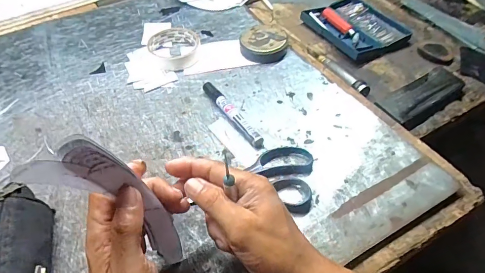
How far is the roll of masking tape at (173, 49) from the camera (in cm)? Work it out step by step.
Edges: (146, 45), (200, 45)
Real span ~ 8.7 cm
Apparent span = 200 - 146 = 54 px
Focal length ~ 360 px
Distance from the camera = focal length * real span / apparent span = 360 * 8.7 / 54 = 58.0 cm
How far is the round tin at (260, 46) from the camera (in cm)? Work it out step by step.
Edges: (239, 44), (288, 44)
Real span ~ 7.9 cm
Apparent span = 288 - 239 = 49 px
Distance from the camera = focal length * real span / apparent span = 360 * 7.9 / 49 = 58.0 cm
